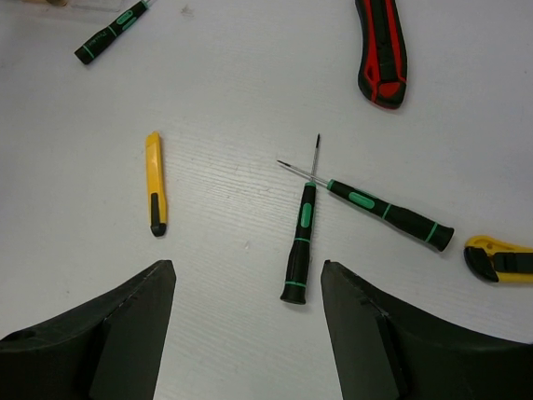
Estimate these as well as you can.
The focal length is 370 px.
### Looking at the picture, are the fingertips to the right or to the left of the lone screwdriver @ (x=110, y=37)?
Right

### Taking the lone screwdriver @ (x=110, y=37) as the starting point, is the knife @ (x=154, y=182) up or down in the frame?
Down

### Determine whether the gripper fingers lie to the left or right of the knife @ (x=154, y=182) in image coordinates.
Right

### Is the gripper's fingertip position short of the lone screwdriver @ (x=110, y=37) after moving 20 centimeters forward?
Yes

